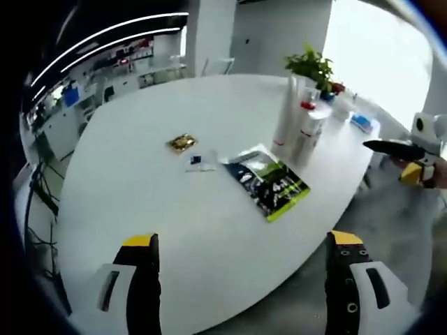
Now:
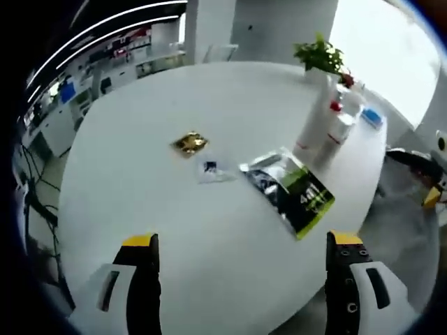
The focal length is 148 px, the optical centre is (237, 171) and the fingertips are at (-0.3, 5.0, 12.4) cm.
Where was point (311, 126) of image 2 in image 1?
[284, 124]
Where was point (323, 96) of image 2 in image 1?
[292, 95]
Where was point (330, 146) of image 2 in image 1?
[302, 140]
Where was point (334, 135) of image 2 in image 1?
[305, 130]
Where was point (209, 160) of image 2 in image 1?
[195, 155]
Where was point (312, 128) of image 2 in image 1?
[285, 125]
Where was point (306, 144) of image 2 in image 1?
[282, 141]
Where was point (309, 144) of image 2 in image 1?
[285, 141]
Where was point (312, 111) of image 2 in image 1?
[283, 110]
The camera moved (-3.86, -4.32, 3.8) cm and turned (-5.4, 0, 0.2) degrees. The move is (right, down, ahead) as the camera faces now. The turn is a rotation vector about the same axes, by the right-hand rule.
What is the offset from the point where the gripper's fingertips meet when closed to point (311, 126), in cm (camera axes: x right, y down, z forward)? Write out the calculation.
In image 1: (284, 124)
Lens distortion: too large to triangulate
Estimated depth ~ 23.3 cm
Right of the camera ~ 13.2 cm
Down from the camera ~ -8.0 cm
From the fingertips = (right, down, depth) - fingertips = (13.2, -8.0, 23.3) - (-0.3, 5.0, 12.4) = (13.5, -13.0, 10.9) cm
Would closing now pinch that exact spot? no
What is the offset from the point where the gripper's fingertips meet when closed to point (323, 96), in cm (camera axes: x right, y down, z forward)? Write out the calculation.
In image 1: (292, 95)
Lens distortion: too large to triangulate
Estimated depth ~ 18.2 cm
Right of the camera ~ 13.5 cm
Down from the camera ~ -11.8 cm
From the fingertips = (right, down, depth) - fingertips = (13.5, -11.8, 18.2) - (-0.3, 5.0, 12.4) = (13.8, -16.8, 5.8) cm
Would closing now pinch that exact spot? no
